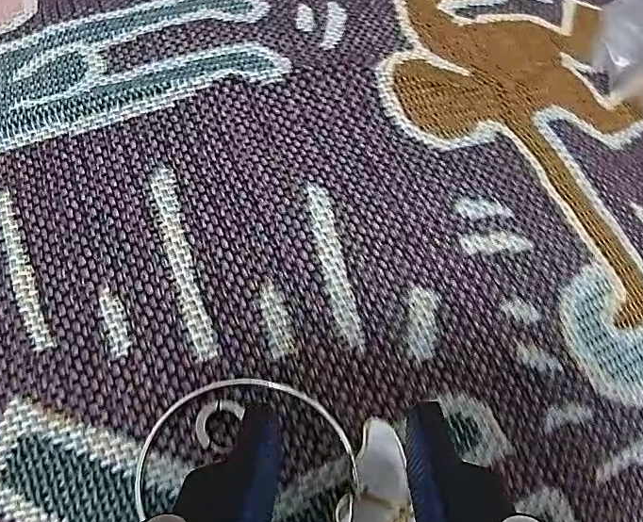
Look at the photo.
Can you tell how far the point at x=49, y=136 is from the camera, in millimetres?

~169 millimetres

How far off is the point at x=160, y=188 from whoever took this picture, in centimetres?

~16.6 centimetres

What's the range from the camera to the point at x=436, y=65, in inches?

~8.6 inches

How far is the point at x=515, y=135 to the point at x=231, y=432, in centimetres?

~14.9 centimetres

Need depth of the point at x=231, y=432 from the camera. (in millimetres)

~133 millimetres

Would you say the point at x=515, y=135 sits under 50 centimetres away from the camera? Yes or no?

Yes

